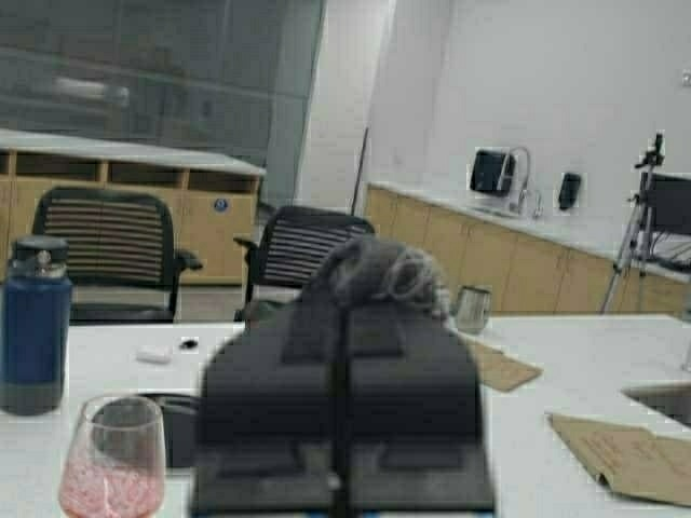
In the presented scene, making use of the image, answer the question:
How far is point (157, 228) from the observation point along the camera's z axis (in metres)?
2.273

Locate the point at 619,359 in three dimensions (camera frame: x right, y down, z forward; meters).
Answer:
(0.569, 0.275, 1.624)

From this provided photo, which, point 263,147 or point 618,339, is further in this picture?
point 263,147

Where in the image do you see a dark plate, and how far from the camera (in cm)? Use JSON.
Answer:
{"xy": [178, 426], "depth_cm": 97.3}

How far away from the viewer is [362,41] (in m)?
5.701

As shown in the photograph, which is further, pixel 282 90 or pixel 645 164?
pixel 282 90

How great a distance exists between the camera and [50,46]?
17.375 ft

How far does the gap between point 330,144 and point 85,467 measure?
5.338 metres

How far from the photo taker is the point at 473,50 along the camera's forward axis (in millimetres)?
4954

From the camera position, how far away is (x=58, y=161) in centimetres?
391.9

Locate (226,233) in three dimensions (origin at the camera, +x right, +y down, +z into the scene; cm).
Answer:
(-93.7, -5.5, 441.9)

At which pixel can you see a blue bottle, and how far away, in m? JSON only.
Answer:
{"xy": [32, 325], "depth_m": 0.907}

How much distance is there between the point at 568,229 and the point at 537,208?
261 mm

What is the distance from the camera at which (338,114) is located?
5.725m

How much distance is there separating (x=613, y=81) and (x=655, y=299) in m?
1.363

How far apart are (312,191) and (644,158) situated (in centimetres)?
327.4

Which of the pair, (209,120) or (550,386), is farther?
(209,120)

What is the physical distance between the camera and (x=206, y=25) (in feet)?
19.033

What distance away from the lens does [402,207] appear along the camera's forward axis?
4.849 meters
